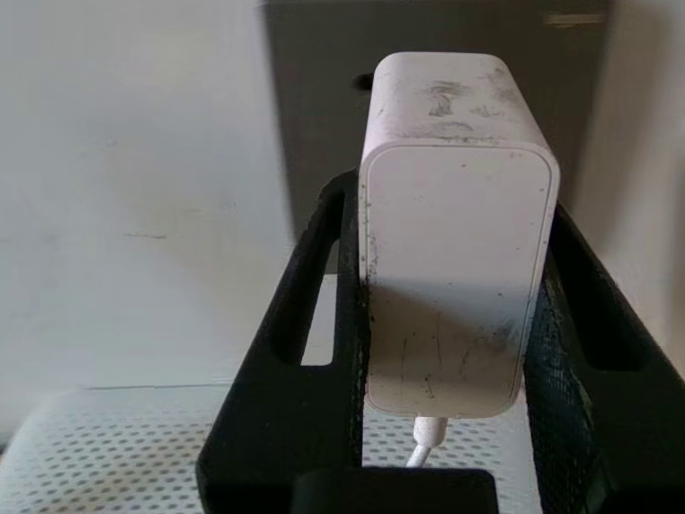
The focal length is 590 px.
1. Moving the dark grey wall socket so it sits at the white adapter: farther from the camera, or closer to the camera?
closer
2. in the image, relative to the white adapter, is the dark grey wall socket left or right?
left
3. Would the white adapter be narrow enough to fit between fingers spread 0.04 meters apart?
Yes
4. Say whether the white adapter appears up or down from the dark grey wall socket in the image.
down
